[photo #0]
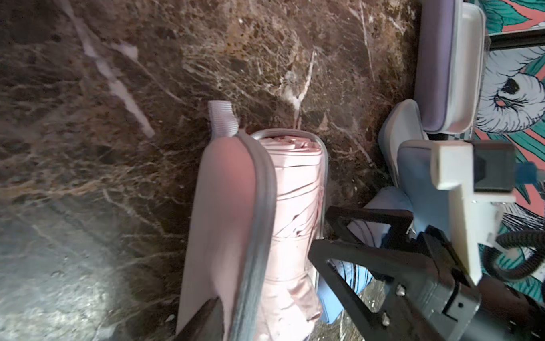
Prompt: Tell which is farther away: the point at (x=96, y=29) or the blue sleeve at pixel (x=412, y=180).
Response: blue sleeve at pixel (x=412, y=180)

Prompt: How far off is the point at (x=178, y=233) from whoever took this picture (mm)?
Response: 177

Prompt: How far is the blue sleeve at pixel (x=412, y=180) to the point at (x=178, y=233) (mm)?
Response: 243

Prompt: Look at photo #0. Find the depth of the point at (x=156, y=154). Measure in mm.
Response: 161

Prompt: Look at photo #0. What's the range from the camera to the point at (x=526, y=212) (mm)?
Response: 599

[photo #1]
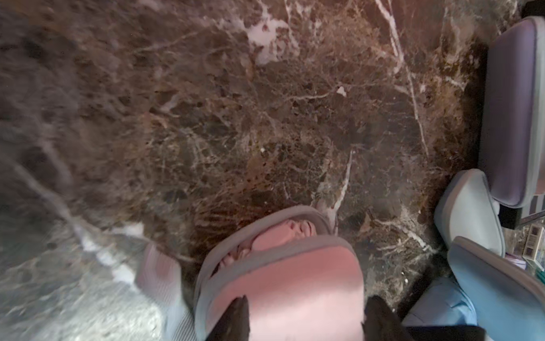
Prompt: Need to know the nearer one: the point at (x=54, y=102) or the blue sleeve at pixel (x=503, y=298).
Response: point at (x=54, y=102)

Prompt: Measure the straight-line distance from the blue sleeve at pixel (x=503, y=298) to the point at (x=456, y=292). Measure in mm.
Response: 54

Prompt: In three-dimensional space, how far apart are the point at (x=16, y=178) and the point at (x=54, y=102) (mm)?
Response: 29

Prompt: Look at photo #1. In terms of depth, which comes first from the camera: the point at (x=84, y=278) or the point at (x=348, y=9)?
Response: point at (x=84, y=278)

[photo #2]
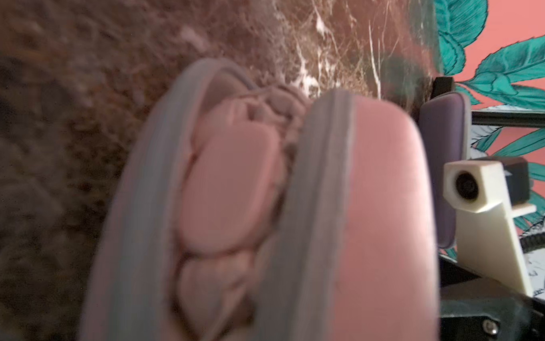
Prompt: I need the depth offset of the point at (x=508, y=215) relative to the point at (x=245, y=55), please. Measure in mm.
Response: 67

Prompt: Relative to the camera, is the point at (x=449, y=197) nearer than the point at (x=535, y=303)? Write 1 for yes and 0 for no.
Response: 0

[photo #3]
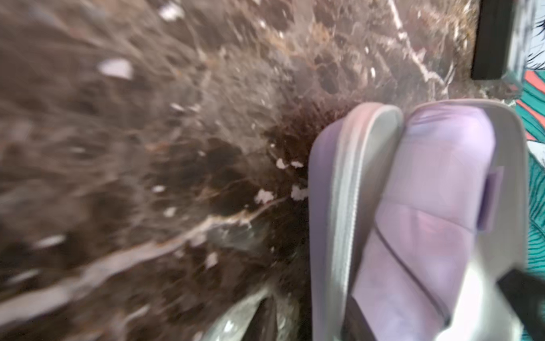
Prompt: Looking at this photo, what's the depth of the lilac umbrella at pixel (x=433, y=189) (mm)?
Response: 111

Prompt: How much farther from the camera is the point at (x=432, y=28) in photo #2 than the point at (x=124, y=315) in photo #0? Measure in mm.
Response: 191

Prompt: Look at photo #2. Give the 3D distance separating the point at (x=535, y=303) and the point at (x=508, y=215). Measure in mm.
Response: 48

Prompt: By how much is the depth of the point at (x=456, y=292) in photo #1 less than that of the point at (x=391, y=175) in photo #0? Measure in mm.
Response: 81

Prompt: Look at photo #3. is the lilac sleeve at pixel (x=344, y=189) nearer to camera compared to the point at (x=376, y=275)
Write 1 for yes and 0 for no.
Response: 1

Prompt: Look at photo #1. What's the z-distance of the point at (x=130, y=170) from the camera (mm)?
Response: 129

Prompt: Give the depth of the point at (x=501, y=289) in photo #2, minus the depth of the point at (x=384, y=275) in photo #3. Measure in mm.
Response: 32

